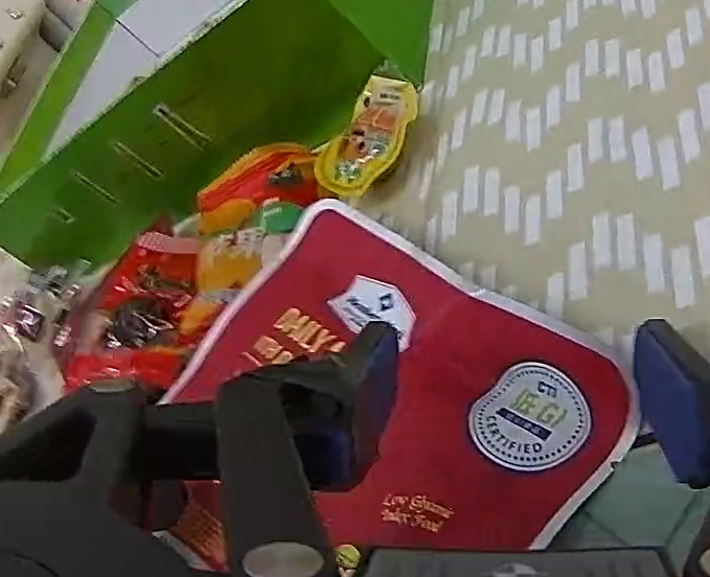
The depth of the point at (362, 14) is 262mm.
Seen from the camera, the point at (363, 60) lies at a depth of 268mm.
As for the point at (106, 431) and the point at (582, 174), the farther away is the point at (582, 174).
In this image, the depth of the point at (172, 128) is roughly 313mm.
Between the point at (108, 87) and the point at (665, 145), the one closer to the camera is the point at (665, 145).
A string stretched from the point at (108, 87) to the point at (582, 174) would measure 401mm.
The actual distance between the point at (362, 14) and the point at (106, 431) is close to 210mm.
